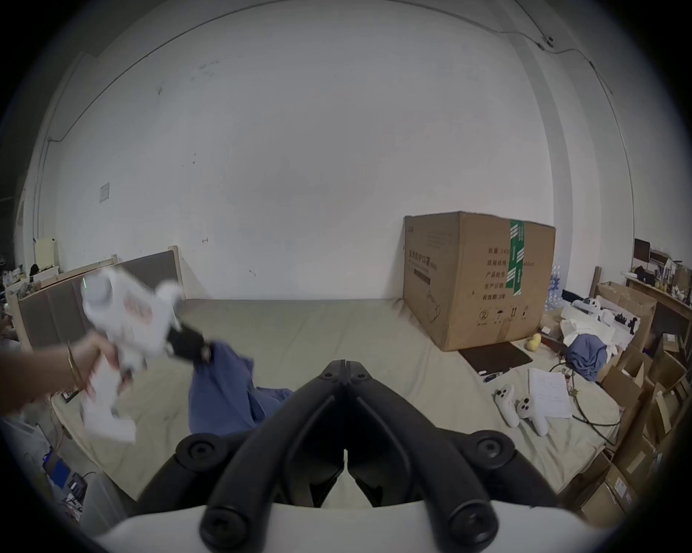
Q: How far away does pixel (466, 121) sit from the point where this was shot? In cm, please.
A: 95.7 cm
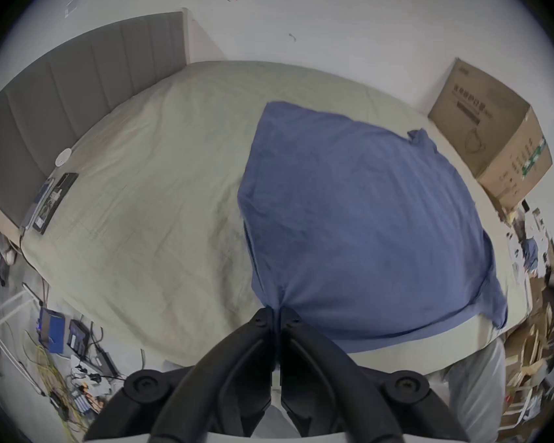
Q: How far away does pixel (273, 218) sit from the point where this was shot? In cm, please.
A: 22.4 cm
